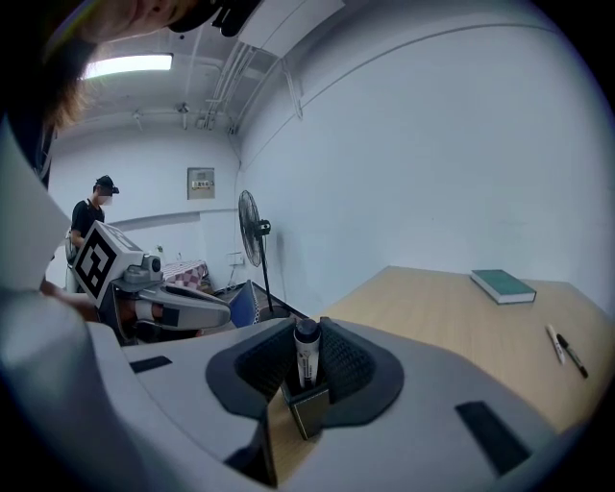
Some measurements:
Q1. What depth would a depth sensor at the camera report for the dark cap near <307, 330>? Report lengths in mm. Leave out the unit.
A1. 94

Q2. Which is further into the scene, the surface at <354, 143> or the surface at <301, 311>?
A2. surface at <301, 311>

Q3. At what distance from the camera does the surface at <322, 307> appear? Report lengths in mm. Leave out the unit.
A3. 1200

